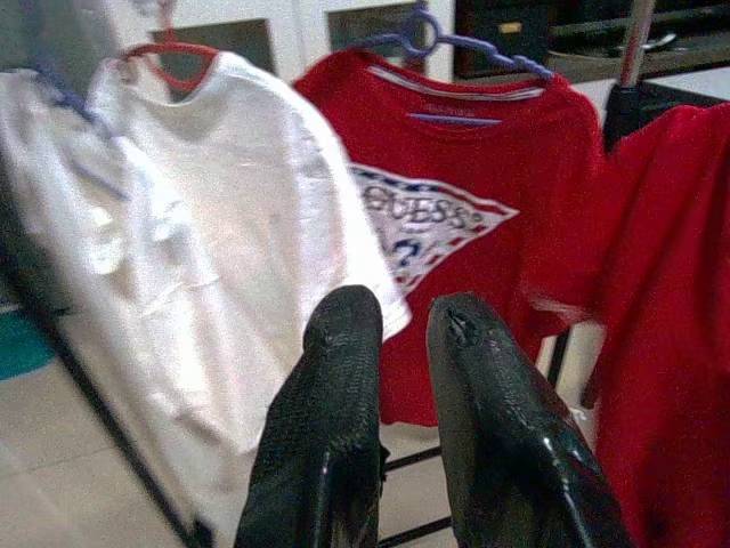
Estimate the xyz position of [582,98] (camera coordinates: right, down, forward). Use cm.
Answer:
(19.1, -15.7, 41.5)

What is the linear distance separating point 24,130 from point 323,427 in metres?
0.444

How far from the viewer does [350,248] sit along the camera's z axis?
350 mm

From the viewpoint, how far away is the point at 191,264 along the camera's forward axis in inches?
15.57

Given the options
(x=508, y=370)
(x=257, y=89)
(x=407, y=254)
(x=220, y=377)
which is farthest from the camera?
(x=407, y=254)

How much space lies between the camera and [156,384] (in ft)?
1.373

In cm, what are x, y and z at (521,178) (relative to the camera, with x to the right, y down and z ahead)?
(15.6, -9.6, 47.3)

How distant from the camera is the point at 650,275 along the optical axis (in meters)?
0.390

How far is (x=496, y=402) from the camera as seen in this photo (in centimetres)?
6.4

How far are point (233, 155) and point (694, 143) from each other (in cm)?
35.3

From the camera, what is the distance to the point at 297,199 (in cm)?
34.0

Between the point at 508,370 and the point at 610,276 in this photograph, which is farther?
the point at 610,276

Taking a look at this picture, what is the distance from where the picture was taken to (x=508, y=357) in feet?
0.229

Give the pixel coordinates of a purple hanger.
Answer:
(471, 43)

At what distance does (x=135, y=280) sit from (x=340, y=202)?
19.6 centimetres

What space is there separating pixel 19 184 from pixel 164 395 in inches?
8.68

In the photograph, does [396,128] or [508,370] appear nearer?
[508,370]

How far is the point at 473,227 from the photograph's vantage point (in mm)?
529
